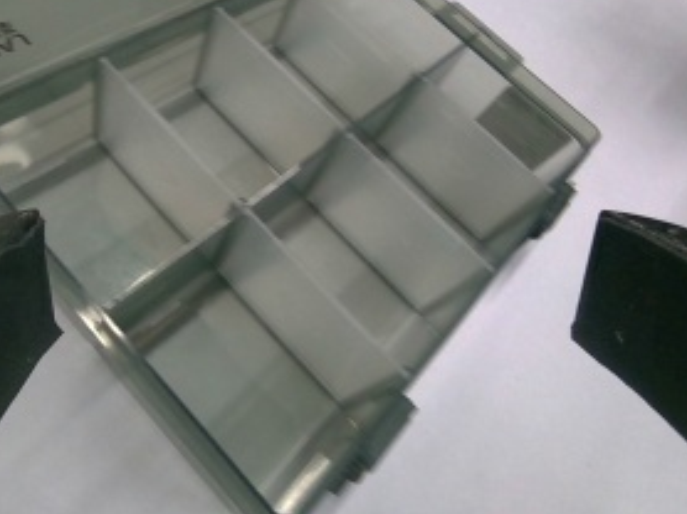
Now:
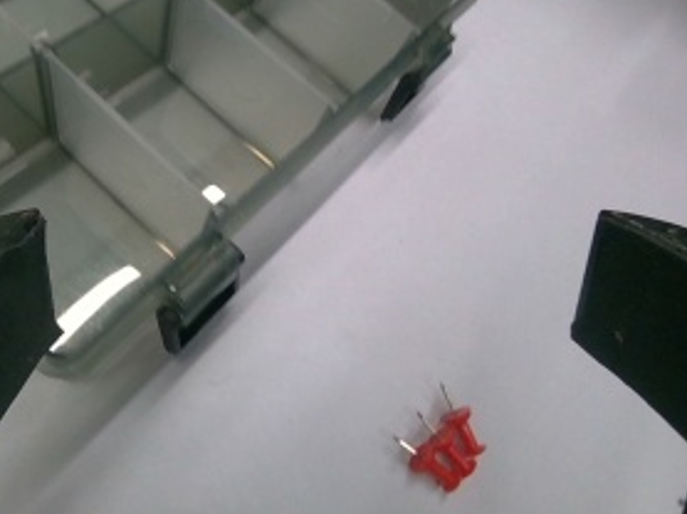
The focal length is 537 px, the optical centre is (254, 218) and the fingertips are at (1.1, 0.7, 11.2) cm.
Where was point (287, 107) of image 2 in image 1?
[429, 251]
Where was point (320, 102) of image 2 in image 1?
[474, 260]
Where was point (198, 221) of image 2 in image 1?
[373, 374]
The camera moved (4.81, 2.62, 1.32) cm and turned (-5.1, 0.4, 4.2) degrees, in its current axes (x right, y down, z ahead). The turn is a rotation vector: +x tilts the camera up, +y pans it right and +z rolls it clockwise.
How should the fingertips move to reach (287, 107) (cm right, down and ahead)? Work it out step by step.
Same point in image 1: (429, 251)
Lens distortion: small
Without the rotation = (429, 251) rotated by (5.1, -0.4, -4.2) degrees = (425, 190)
Shift in x = 425 − 287 = 138 px
Pixels from centre = 425 − 254 = 171 px
Depth = (focal length × move right − pixels from centre × move ahead) ÷ shift = (537 × 4.81 − 171 × 1.32) ÷ 138 = (2582.97 − 225.72) ÷ 138 = 2357.25 ÷ 138 = 17.1 cm
Right of the camera = (x − centre x) × depth ÷ focal length = (287 − 254) × 17.1 ÷ 537 = 1.1 cm
Down from the camera = (y − centre y) × depth ÷ focal length = (107 − 218) × 17.1 ÷ 537 = -3.5 cm
Offset = (right, down, depth) − fingertips = (1.1, -3.5, 17.1) − (1.1, 0.7, 11.2) = (0.0, -4.2, 5.9) cm
Between the fingers? no
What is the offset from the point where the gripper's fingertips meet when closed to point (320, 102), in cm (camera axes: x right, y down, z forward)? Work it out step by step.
Same point in image 1: (474, 260)
Lens distortion: small
Without the rotation = (474, 260) rotated by (5.1, -0.4, -4.2) degrees = (470, 196)
Shift in x = 470 − 320 = 150 px
Pixels from centre = 470 − 254 = 216 px
Depth = (focal length × move right − pixels from centre × move ahead) ÷ shift = (537 × 4.81 − 216 × 1.32) ÷ 150 = (2582.97 − 285.12) ÷ 150 = 2297.85 ÷ 150 = 15.3 cm
Right of the camera = (x − centre x) × depth ÷ focal length = (320 − 254) × 15.3 ÷ 537 = 1.9 cm
Down from the camera = (y − centre y) × depth ÷ focal length = (102 − 218) × 15.3 ÷ 537 = -3.3 cm
Offset = (right, down, depth) − fingertips = (1.9, -3.3, 15.3) − (1.1, 0.7, 11.2) = (0.8, -4.0, 4.1) cm
Between the fingers? no
